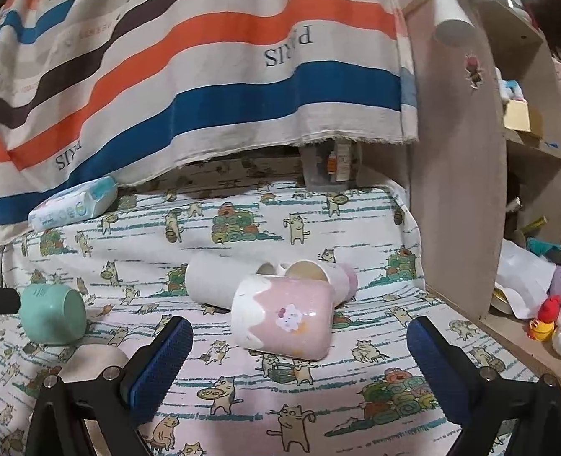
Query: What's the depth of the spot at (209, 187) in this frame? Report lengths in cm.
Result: 49.0
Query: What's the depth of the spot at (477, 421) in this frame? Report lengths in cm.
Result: 3.9
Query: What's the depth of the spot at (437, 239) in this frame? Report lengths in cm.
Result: 34.7
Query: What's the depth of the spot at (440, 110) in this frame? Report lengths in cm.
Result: 29.5
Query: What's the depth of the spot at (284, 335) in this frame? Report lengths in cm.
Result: 21.7
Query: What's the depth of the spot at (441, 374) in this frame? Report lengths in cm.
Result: 6.7
